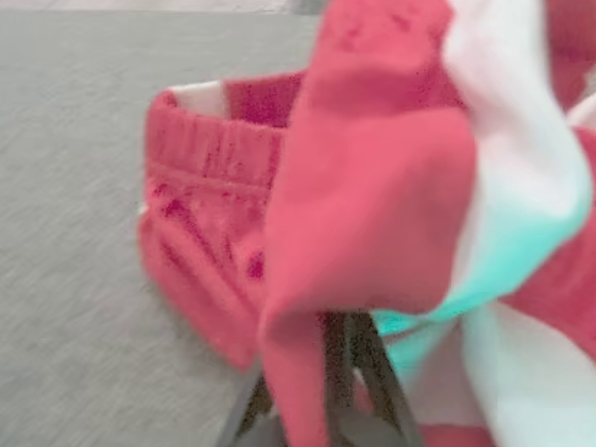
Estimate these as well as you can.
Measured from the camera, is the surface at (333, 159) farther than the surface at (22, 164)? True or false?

false

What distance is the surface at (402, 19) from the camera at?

110 mm

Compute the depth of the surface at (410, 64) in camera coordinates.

103 mm

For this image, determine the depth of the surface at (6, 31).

383 mm

